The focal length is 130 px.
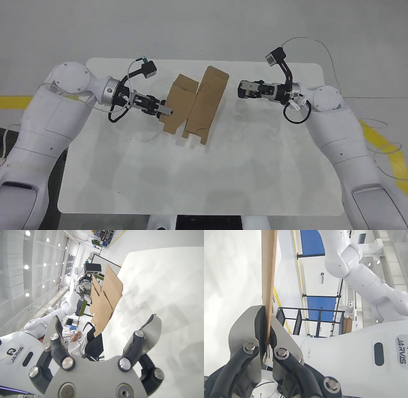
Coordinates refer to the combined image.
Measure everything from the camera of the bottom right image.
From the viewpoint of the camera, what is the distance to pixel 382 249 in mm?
5348

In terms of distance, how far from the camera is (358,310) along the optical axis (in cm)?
491.3

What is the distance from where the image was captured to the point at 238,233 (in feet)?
1.091

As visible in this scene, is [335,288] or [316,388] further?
[335,288]

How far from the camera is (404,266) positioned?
15.734 feet

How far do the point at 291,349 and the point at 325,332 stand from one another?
4.282 metres

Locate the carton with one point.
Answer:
(268, 266)

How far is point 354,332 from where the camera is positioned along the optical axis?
539mm

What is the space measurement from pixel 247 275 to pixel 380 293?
0.483 meters

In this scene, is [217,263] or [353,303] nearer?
[217,263]

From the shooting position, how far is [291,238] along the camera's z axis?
115.36 inches

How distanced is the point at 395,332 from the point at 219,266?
50.9cm

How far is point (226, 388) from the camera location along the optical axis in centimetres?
5.6

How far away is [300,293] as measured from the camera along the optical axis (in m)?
4.028

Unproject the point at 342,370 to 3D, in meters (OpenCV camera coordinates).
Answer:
(0.116, 0.183, 0.462)

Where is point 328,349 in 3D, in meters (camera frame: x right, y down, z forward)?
(0.082, 0.132, 0.521)

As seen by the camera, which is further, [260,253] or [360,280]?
[360,280]

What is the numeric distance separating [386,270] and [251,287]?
5.868 m
